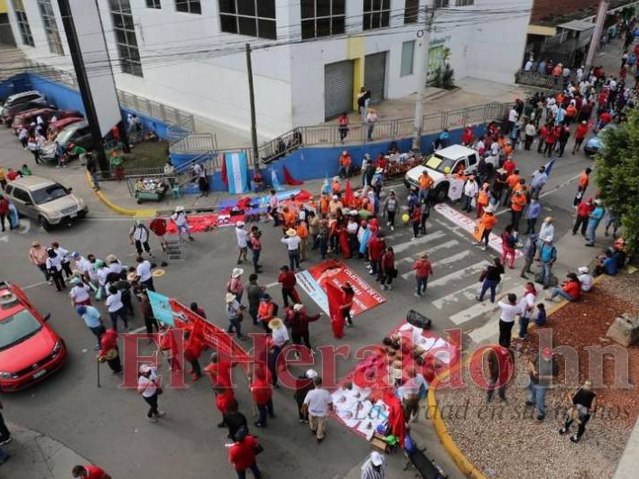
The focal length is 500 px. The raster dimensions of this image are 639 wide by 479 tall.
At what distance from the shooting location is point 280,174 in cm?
2227

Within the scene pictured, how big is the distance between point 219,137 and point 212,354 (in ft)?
54.1

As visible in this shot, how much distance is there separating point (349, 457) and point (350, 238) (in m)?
7.34

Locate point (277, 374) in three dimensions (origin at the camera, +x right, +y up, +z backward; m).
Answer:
(-0.92, -3.03, -11.36)

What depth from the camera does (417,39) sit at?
29.2 m

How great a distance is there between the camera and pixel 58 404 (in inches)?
448

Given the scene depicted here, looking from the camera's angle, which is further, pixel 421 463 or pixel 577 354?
pixel 577 354

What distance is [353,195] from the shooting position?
60.1 ft

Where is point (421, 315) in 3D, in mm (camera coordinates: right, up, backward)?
(2686, -1967, -12838)

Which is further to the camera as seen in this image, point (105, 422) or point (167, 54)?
point (167, 54)

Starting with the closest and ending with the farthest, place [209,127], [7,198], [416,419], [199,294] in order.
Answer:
[416,419], [199,294], [7,198], [209,127]

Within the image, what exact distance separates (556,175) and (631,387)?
504 inches

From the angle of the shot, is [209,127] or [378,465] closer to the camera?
[378,465]

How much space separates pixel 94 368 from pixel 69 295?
273 cm

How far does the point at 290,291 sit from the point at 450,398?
4.81m

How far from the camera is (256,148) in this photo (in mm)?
21245

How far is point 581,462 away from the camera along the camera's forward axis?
883 cm

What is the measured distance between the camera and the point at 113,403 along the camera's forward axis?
444 inches

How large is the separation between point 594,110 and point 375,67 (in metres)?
12.9

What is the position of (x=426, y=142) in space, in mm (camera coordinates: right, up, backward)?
(5217, 4744, -23576)

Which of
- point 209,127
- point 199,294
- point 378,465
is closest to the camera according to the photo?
point 378,465

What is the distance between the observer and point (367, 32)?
26009 millimetres

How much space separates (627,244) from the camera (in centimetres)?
1296
